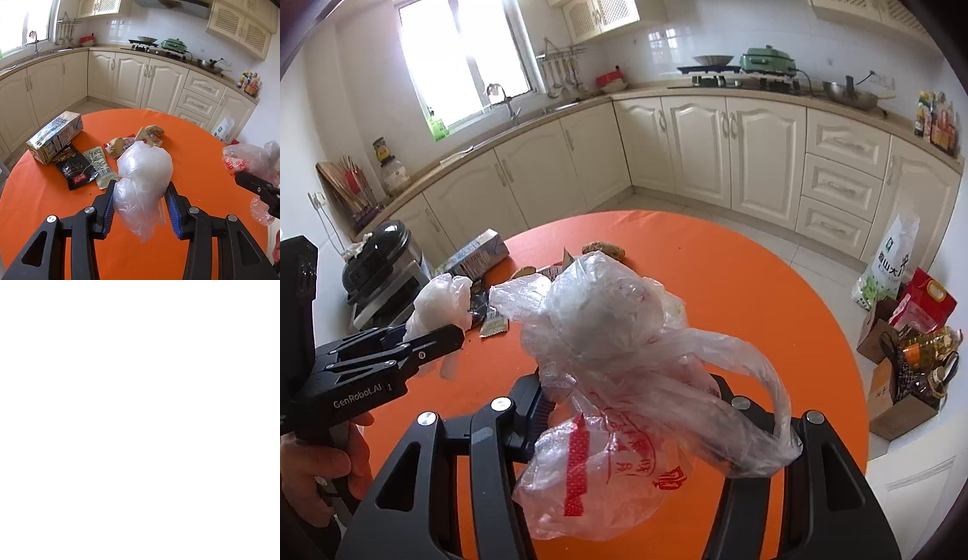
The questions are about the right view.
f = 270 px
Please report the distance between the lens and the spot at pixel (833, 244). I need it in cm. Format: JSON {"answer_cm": 101.7}
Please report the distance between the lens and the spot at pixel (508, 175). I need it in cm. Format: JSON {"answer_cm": 127.8}
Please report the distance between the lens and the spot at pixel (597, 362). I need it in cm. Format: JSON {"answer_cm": 8.1}
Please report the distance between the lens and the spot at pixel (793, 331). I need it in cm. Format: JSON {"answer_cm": 18.9}
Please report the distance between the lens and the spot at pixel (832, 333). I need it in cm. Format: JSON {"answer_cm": 17.3}
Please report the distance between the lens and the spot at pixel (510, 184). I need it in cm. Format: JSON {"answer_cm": 131.2}
